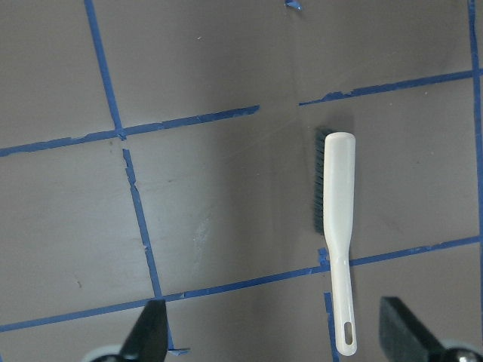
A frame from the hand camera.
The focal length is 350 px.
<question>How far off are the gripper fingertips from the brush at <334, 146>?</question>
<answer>30.0 cm</answer>
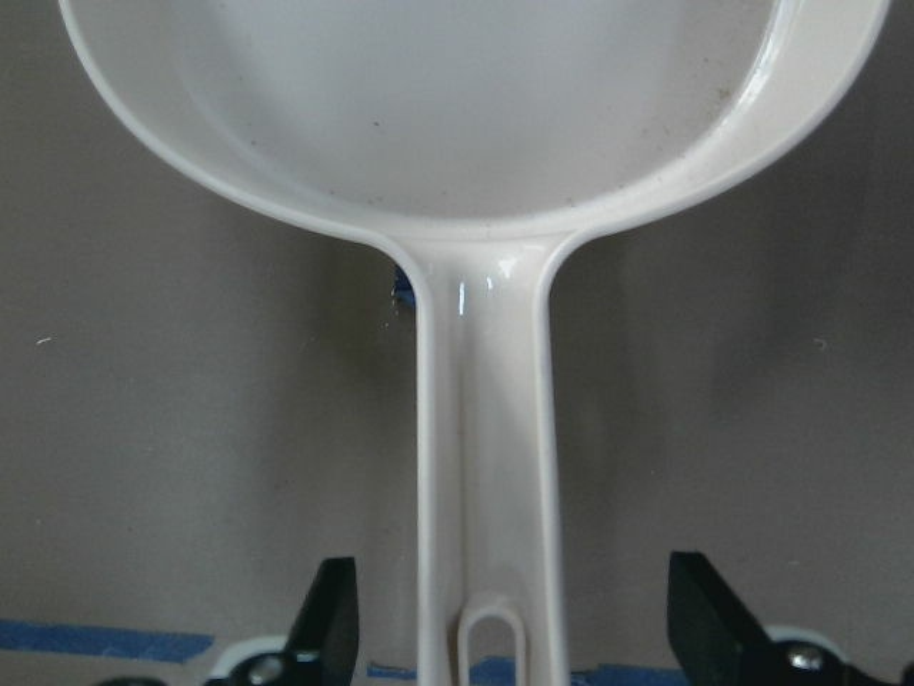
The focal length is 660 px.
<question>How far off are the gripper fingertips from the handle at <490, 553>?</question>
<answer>1.2 cm</answer>
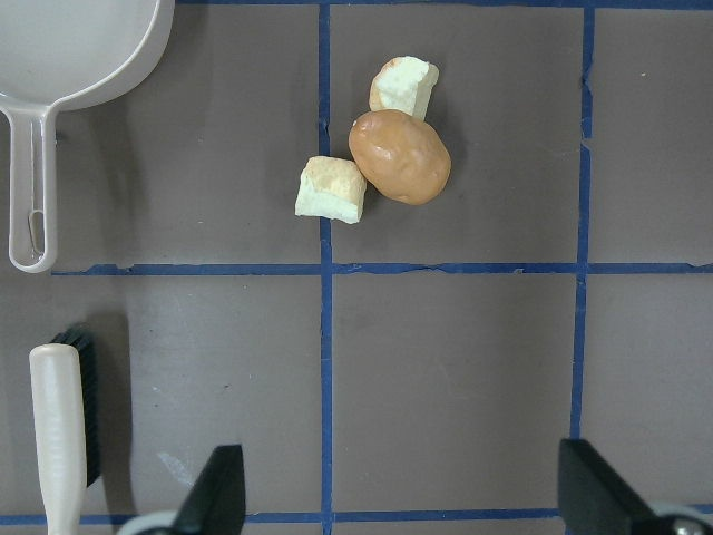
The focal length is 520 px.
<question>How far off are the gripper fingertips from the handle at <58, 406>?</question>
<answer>37.6 cm</answer>
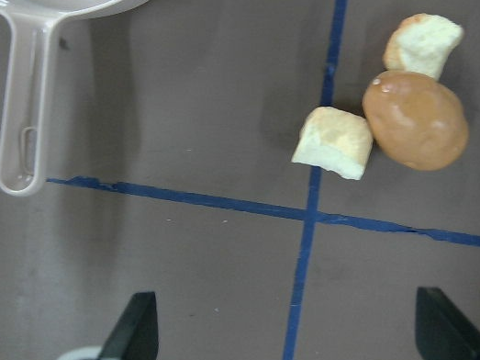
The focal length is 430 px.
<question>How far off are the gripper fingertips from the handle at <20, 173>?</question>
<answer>25.6 cm</answer>
